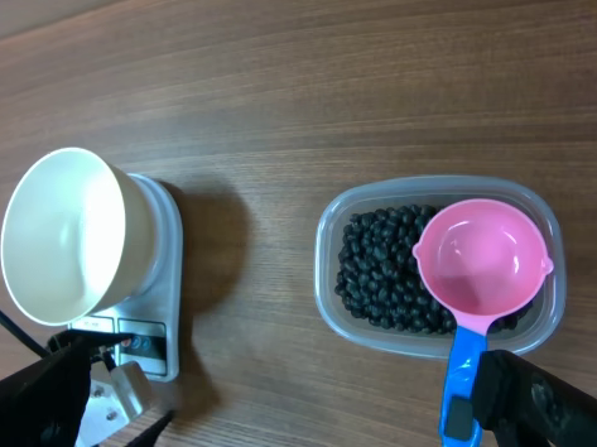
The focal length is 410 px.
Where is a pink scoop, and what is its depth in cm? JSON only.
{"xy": [478, 250], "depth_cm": 27.6}
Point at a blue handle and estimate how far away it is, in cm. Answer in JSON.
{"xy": [471, 341], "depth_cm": 25.1}
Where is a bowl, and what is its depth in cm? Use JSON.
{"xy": [437, 190], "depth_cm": 28.7}
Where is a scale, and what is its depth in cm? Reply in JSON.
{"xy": [143, 316], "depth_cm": 42.8}
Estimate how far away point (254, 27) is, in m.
0.455
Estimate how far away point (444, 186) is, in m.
0.283
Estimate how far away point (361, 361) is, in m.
0.357
